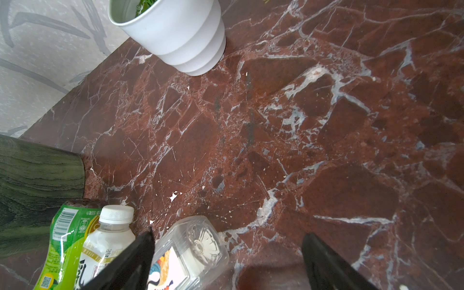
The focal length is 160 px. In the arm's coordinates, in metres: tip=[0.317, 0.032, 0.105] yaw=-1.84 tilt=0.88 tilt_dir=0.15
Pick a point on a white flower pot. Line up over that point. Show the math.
White flower pot: at (179, 29)
Going straight down, the gripper lands at: (263, 221)
Offset right in the image ≈ -0.059 m
Offset up in the image ≈ 0.191 m
Image right, in the arm's axes = (cos(yaw), sin(yaw)) = (cos(-1.84), sin(-1.84)) = (-0.266, -0.964)
Image up, in the arm's axes = (-sin(yaw), cos(yaw)) = (0.964, -0.266)
Move = offset right × image right + offset up × image up = -0.059 × (-0.266, -0.964) + 0.191 × (0.964, -0.266) = (0.200, 0.006) m
New position = tip + move = (0.317, 0.032) + (0.200, 0.006) = (0.517, 0.038) m
Length of the move = √(0.200² + 0.006²) = 0.200 m
Lined up before the move (within 0.02 m)? 0.200 ≥ 0.02, so no
